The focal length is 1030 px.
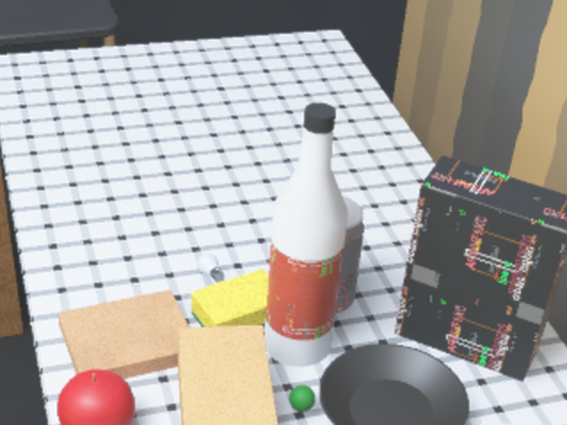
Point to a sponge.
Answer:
[233, 301]

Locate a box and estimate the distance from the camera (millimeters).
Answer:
(484,265), 1069 millimeters

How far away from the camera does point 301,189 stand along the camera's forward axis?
39.72 inches

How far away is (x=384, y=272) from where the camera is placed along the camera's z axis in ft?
4.156

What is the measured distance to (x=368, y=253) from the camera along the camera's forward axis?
129.6cm

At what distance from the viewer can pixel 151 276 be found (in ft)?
4.047

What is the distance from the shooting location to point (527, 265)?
41.13 inches

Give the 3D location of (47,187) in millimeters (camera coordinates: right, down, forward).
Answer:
(-310, -32, 1367)

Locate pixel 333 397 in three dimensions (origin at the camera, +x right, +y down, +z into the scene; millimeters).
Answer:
(52, 194, 1070)

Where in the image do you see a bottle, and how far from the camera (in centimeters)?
[306, 249], 102.8 centimeters

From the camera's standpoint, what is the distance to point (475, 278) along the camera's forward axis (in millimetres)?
1083

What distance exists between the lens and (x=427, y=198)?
1059mm

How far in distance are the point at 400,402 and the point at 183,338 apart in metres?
0.240

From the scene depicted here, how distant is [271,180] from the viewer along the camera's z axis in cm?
141.3
